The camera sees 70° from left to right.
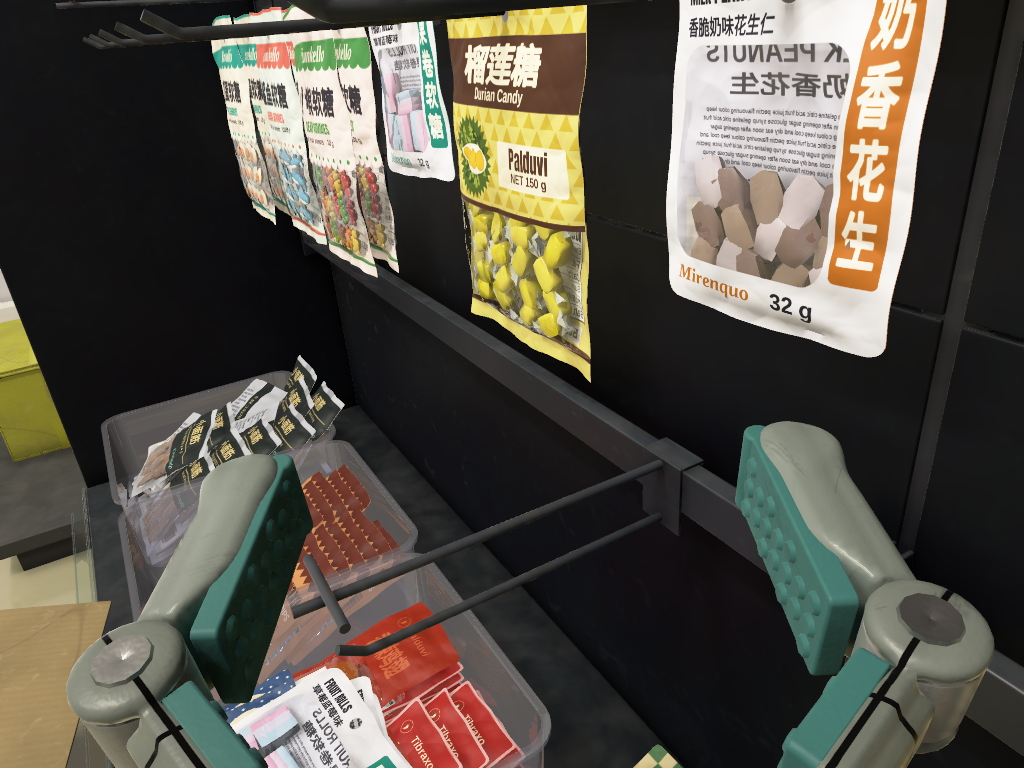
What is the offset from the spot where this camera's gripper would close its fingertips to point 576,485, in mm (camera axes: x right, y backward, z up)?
(54, -509, -72)

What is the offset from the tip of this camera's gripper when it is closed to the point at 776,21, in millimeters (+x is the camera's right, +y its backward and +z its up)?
(83, -114, 130)

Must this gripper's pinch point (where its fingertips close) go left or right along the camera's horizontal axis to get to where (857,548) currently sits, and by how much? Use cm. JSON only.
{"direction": "right", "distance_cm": 4.1}

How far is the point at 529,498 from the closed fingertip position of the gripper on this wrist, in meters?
0.611

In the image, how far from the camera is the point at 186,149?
97.2 centimetres

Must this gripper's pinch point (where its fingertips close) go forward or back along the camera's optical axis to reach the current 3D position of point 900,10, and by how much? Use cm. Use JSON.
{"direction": "forward", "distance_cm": 8.4}

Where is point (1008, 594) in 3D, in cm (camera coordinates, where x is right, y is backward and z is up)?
(21.1, -31.3, -9.0)

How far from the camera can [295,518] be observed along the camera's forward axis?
11.5 centimetres

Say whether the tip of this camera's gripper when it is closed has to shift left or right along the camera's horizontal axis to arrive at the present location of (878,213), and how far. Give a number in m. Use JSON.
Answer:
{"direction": "right", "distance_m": 0.110}

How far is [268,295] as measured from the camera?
1.095 meters

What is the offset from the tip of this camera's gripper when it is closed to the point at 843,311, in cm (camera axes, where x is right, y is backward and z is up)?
(10.9, -12.4, 3.8)

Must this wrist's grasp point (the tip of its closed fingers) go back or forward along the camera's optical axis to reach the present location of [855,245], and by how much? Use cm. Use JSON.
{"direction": "forward", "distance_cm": 11.3}

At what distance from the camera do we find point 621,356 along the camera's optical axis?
514mm

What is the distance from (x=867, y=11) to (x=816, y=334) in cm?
10.2

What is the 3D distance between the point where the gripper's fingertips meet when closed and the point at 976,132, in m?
0.253

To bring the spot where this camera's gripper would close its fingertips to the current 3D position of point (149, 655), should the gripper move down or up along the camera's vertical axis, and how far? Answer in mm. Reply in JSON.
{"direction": "down", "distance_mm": 17}

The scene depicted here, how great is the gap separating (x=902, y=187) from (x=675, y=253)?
0.097 meters

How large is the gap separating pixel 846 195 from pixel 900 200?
0.052ft

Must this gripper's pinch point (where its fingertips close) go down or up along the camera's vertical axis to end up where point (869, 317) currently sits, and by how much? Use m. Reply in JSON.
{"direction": "up", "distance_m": 0.036}

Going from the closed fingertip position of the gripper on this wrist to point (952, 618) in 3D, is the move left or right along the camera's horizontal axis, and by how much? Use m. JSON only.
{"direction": "right", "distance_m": 0.047}
